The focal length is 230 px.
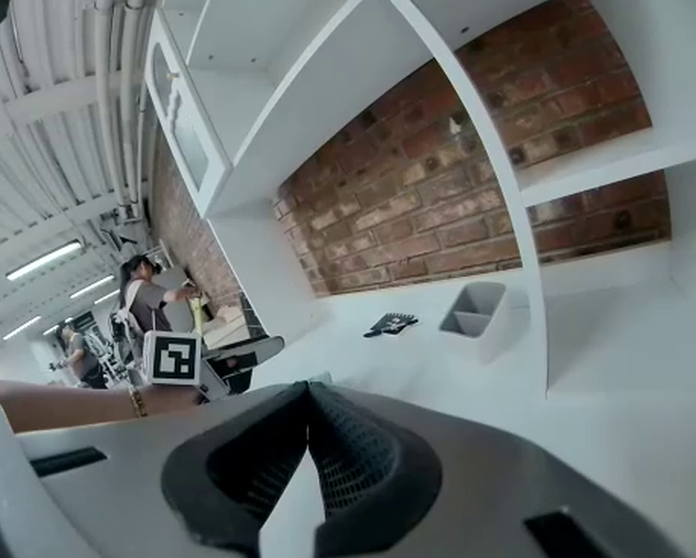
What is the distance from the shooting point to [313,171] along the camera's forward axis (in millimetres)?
685

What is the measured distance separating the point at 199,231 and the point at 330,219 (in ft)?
4.570

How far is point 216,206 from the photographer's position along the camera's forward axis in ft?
1.897

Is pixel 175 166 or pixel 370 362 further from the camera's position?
pixel 175 166

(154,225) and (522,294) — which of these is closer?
(522,294)

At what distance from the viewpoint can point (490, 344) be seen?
0.341 m

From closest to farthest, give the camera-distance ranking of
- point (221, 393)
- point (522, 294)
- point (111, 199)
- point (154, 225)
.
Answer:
point (221, 393), point (522, 294), point (111, 199), point (154, 225)

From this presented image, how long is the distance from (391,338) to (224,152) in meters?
0.564

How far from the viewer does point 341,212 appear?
0.702m

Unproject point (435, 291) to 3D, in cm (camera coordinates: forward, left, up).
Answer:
(53.2, -20.4, -2.8)

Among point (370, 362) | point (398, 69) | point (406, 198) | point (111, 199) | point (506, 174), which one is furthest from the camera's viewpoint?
point (111, 199)

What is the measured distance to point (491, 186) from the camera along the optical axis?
441mm

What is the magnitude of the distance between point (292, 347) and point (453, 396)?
0.536m

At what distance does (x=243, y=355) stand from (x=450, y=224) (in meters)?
0.516

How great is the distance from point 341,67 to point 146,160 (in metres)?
2.620

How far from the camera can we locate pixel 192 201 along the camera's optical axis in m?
1.409

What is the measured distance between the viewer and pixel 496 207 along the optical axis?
0.455m

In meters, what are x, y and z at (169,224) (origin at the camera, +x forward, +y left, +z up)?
(2.095, 2.001, 0.627)

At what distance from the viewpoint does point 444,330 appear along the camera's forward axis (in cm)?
40.5

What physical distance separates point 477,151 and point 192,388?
0.643 m

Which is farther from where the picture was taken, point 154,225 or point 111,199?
point 154,225

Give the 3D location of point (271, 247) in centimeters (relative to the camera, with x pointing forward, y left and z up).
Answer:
(76.3, 26.5, 11.2)

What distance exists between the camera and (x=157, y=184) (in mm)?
1879
